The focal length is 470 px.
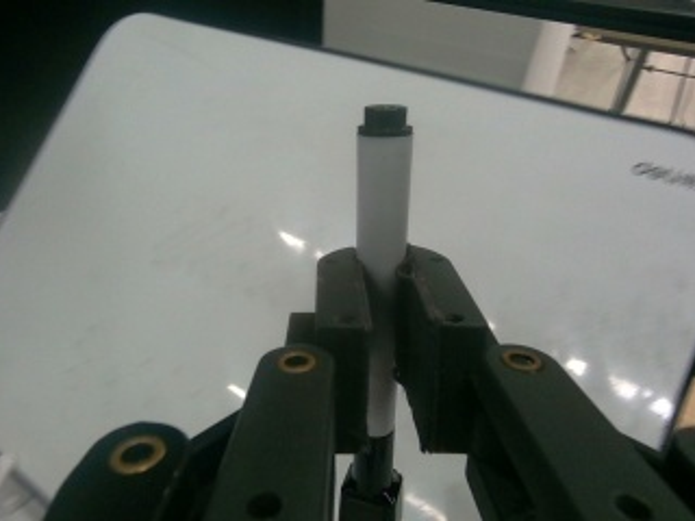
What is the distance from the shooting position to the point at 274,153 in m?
0.27

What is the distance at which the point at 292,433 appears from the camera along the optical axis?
0.184ft

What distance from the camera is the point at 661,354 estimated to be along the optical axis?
187 millimetres

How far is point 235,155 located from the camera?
0.27 m

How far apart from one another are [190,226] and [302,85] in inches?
4.13

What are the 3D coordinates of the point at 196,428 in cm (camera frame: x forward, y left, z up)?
(23.7, 7.7, -8.5)

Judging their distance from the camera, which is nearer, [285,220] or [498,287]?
[498,287]

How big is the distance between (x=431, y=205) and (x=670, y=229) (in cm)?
10.0

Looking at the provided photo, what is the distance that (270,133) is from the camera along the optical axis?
0.27m

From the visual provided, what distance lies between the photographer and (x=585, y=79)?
6.943 ft

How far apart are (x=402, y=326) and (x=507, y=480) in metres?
0.03

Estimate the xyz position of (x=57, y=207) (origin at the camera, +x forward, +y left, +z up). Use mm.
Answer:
(309, 193, 35)

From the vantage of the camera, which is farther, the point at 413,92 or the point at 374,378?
the point at 413,92

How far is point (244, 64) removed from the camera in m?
0.29

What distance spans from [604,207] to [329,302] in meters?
0.17

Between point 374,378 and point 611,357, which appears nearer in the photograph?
point 374,378

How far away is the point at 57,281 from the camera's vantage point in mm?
293

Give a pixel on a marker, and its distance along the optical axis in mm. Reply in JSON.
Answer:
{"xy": [383, 196], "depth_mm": 92}
